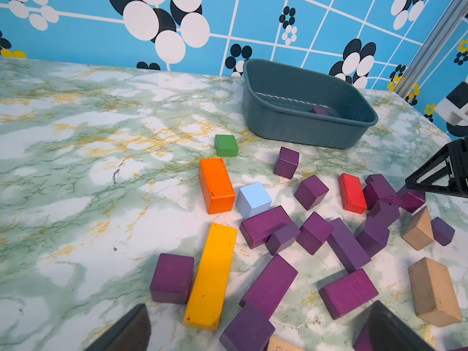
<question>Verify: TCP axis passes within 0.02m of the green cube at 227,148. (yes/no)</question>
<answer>No</answer>
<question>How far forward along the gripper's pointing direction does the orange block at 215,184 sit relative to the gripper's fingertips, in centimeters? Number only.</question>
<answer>17.1</answer>
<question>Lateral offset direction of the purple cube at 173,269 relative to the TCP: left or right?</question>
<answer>left</answer>
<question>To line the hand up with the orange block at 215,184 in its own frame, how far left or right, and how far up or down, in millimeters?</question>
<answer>44 to the left, 25 down</answer>
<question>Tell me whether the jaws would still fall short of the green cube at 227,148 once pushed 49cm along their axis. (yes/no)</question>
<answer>No</answer>
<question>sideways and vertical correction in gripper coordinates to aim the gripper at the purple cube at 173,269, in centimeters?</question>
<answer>6.8 to the left, 5.5 down</answer>
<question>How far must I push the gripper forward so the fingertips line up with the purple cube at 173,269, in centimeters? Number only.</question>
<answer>7.8</answer>
